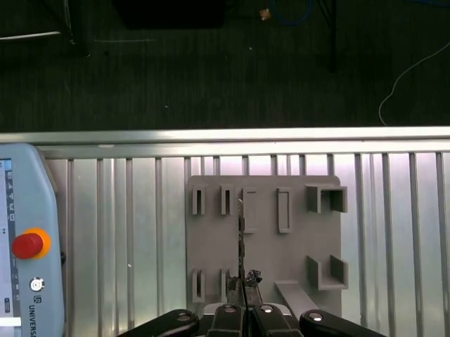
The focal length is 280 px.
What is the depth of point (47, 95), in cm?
116.7
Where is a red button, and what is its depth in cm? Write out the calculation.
Pixel: (27, 245)
Edge pixels: (27, 234), (27, 258)
Apparent size = 258 - 234 = 24 px
Actual size: about 2.8 cm
Depth = focal length * actual size / apparent size = 280 * 2.8 / 24 = 32.7 cm
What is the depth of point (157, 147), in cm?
37.9
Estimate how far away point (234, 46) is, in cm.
119.5
